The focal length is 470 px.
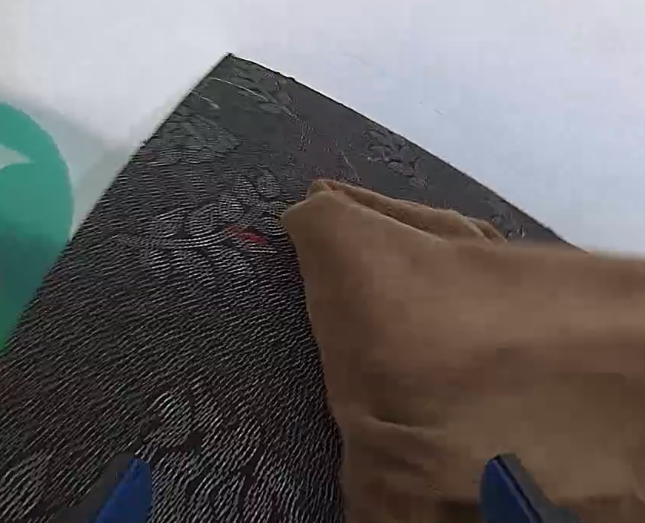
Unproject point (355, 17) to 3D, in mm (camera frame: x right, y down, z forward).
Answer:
(35, -261, 451)

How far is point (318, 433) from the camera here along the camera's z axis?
8.58 inches

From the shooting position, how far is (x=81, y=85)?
0.508m

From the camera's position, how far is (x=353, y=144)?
450 mm

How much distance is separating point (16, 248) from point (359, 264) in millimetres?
354

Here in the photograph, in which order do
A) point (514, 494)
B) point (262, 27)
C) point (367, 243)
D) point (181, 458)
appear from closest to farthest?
point (514, 494), point (181, 458), point (367, 243), point (262, 27)

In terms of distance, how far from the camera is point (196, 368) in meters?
0.212

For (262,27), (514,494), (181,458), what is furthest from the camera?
(262,27)

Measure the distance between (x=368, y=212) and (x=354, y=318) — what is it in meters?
0.067

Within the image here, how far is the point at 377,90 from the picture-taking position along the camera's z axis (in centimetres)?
50.5

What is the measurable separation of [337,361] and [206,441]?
0.078 metres

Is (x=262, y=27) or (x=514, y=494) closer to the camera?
(x=514, y=494)

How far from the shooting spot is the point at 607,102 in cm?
46.9

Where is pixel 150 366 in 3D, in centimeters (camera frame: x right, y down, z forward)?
(-7.8, 4.6, 20.0)

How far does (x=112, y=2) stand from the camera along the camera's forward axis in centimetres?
43.9

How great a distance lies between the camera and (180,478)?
171 millimetres

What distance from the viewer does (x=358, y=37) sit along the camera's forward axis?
0.466 metres

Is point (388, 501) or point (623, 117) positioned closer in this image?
point (388, 501)

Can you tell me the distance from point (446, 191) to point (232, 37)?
285 mm

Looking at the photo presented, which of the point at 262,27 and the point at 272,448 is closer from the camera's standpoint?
the point at 272,448

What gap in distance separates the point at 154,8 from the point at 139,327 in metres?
0.407

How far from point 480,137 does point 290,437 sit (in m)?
0.446

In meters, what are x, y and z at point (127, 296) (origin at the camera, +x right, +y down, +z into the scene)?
(-0.097, 0.015, 0.220)
